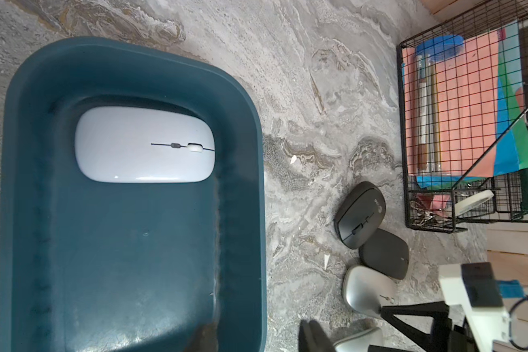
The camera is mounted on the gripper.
(1) Horizontal direction for moving the storage box at (23, 181) to the white mouse? (left/right)
1) left 2) right
Solution: 2
(2) Would the gripper fingertips overshoot the storage box at (23, 181) given a forward move of 180mm?
1) No 2) Yes
Solution: 2
